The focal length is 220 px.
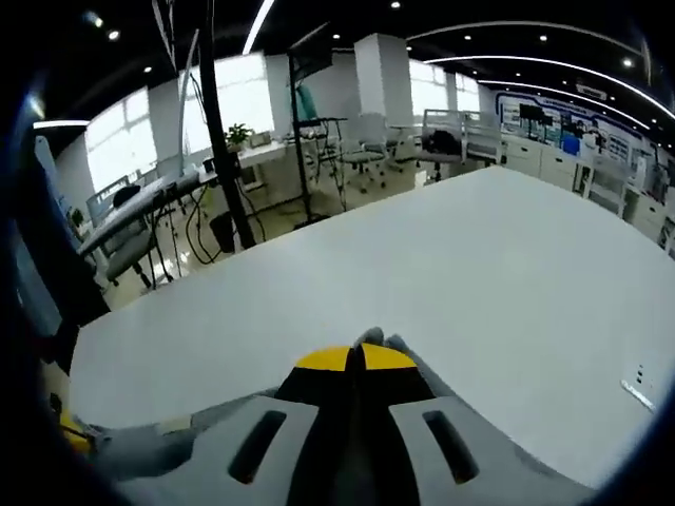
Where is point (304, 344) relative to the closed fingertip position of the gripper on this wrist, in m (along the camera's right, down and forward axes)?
(-0.048, 0.025, 0.039)

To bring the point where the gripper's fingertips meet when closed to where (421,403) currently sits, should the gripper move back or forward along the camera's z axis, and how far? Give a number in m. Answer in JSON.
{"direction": "back", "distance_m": 0.068}

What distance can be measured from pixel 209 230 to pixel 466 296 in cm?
283.9

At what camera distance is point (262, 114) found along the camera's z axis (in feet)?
11.187

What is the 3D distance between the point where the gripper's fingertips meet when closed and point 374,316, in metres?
0.060

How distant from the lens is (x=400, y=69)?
3062mm

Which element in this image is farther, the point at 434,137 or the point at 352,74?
the point at 352,74

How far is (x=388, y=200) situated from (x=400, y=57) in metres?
4.356

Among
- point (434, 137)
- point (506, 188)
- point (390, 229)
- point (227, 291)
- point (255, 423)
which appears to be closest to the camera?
point (255, 423)

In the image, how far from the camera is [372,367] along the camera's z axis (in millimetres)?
88

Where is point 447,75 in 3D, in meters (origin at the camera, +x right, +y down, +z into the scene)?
(2.608, -4.528, 4.180)

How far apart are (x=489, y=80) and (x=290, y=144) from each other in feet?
22.412

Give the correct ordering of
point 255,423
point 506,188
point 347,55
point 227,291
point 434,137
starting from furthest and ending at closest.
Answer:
1. point 347,55
2. point 434,137
3. point 506,188
4. point 227,291
5. point 255,423

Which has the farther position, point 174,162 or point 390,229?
point 174,162

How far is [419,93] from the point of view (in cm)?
406.5

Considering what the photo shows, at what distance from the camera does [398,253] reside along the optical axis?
0.857ft

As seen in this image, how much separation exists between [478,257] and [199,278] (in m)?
0.361

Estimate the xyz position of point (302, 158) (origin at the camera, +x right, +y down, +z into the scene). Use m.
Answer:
(-0.327, -0.605, 1.439)

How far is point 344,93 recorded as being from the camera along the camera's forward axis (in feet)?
12.514

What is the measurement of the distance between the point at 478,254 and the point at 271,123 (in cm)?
438.0

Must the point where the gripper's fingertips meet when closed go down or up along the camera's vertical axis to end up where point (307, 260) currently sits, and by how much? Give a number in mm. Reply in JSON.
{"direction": "up", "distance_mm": 37}

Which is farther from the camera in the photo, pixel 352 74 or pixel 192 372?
pixel 352 74

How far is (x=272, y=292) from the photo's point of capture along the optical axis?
223 mm

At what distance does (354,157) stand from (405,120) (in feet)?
6.183

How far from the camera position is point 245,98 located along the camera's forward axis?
10.172ft

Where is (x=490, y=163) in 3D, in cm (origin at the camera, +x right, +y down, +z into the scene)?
(154.9, -89.8, 196.2)

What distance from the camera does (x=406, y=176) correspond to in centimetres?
310.5
